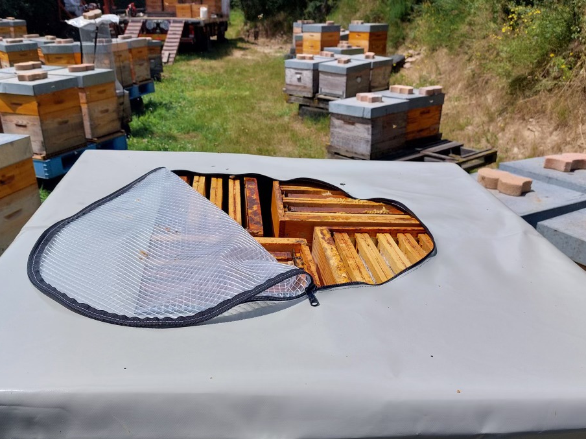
[request] The beehive box at 328,211 is how far from the camera?
[reply] 1.98 metres
